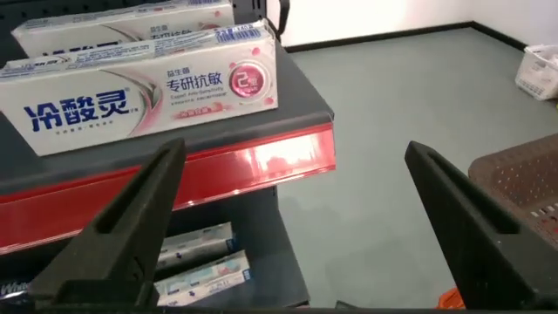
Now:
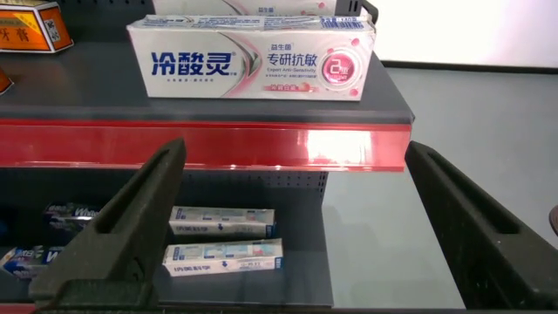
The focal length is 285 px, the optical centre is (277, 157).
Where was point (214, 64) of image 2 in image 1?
[107, 105]
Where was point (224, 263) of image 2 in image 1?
[191, 293]
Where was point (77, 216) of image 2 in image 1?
[5, 295]
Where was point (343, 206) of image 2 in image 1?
[300, 193]
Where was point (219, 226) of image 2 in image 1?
[177, 255]
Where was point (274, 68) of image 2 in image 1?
[178, 95]
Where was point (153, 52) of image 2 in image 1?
[26, 107]
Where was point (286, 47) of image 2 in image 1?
[184, 71]
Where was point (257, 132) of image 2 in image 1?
hidden
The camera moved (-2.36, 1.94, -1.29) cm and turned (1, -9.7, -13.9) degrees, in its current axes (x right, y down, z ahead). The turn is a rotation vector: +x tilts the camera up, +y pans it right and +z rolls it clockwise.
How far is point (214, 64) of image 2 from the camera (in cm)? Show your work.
Same point in image 1: (107, 105)
Lens distortion: small
Corrected for the turn = (107, 105) rotated by (-1, 9.7, 13.9) degrees = (182, 83)
Parallax in x = 182 − 214 = -32 px
Pixels from centre = 182 − 277 = -95 px
Depth = (focal length × move right − pixels from centre × move ahead) ÷ parallax = (285 × (-2.36) − (-95) × (-1.29)) ÷ (-32) = (-672.6 − 122.55) ÷ (-32) = -795.15 ÷ (-32) = 24.8 cm
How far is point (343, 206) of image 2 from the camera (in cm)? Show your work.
Same point in image 1: (300, 193)
Lens distortion: small
Corrected for the turn = (300, 193) rotated by (-1, 9.7, 13.9) degrees = (339, 210)
Parallax in x = 339 − 343 = -4 px, too small to triangulate
Depth ≈ 169.7 cm
